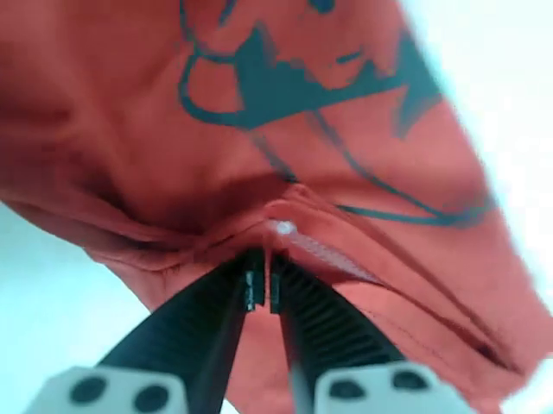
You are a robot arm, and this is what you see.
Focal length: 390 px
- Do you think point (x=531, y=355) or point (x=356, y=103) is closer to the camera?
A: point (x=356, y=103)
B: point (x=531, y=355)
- A
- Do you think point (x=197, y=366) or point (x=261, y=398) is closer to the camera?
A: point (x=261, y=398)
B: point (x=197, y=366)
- B
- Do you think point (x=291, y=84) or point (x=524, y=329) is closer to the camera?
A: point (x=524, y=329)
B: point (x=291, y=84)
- B
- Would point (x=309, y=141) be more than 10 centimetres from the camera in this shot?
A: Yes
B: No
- A
